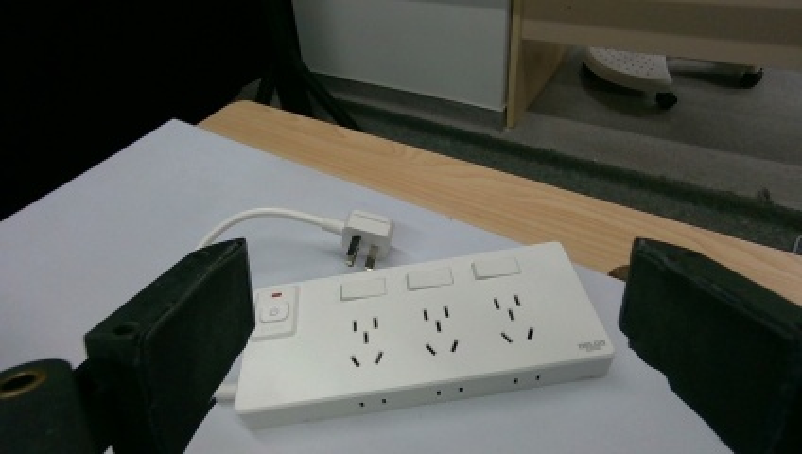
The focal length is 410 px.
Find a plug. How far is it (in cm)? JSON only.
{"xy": [369, 227], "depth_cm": 29.5}
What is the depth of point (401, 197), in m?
0.399
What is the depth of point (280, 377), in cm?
23.5
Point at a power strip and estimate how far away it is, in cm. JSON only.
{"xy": [475, 326], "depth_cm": 24.2}
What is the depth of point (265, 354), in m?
0.246
